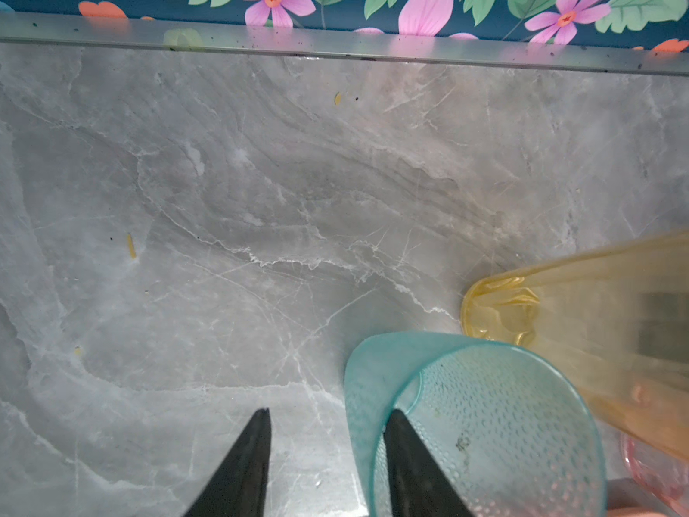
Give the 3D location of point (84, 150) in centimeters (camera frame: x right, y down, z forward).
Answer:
(-17.8, -6.9, 19.0)

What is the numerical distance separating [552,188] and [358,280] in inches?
6.92

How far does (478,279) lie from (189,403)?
0.22 metres

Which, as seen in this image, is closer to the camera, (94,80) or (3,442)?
(3,442)

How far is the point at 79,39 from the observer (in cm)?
20.2

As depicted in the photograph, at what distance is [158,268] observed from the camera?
18.9cm

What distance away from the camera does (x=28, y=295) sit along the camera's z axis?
17.5 centimetres

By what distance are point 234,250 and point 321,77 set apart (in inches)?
5.51

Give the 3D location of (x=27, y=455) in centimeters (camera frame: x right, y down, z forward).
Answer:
(-19.2, 11.2, 16.5)

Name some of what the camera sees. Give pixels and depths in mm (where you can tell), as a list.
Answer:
- tall teal translucent tumbler [491,424]
- grey marble tabletop [200,201]: 198 mm

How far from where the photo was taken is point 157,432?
178mm

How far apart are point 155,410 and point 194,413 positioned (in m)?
0.02

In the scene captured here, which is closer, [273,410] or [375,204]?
[273,410]

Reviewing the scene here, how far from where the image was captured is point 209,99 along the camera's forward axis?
20.7 centimetres

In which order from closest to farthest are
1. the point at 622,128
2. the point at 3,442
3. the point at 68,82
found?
the point at 3,442, the point at 68,82, the point at 622,128

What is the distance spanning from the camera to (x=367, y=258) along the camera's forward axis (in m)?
0.21

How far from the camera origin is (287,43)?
0.23m

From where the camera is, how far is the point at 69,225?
0.601 feet
